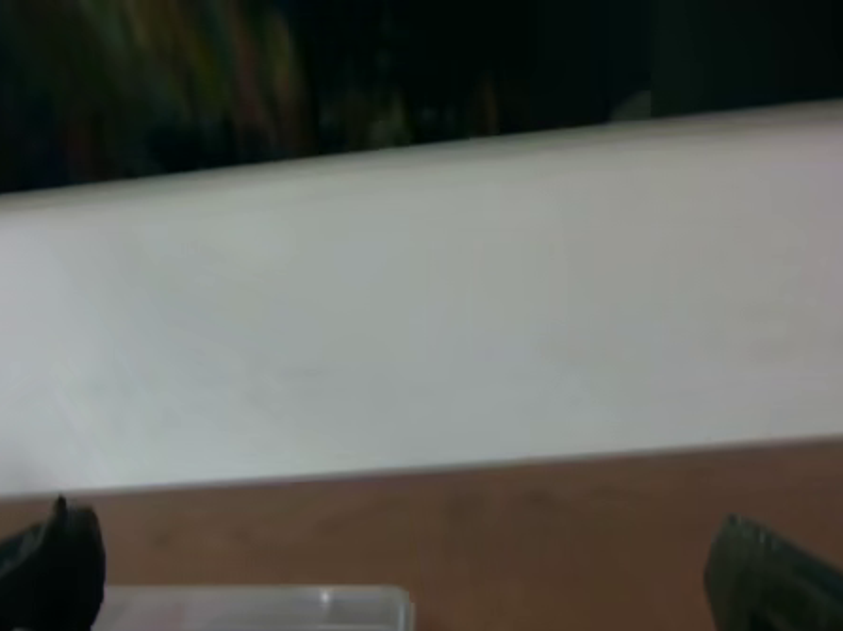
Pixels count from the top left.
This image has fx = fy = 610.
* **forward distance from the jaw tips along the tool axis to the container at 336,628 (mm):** 246
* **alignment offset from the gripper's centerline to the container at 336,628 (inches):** left: 2, down: 12
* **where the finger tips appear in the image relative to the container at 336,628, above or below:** above
